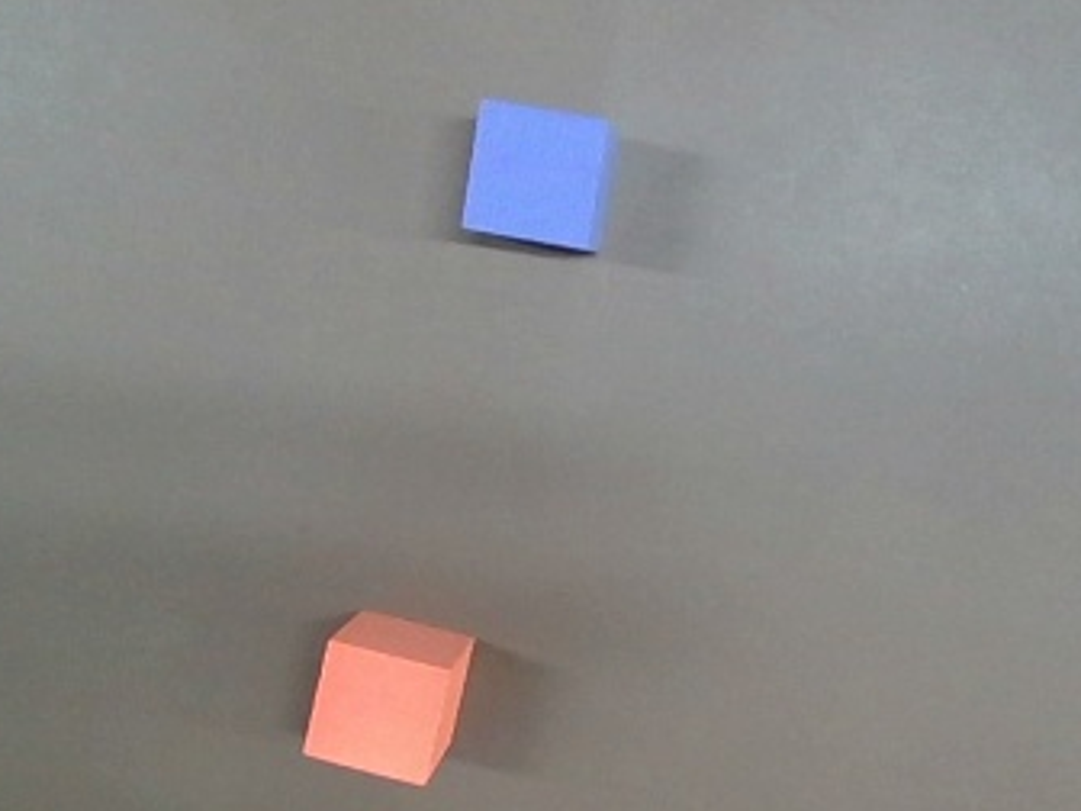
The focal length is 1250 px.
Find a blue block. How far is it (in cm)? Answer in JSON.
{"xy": [538, 181], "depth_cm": 56.8}
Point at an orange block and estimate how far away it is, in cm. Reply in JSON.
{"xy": [390, 693], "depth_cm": 59.9}
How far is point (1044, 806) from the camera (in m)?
0.652
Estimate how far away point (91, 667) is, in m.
0.665
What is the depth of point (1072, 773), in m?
0.649
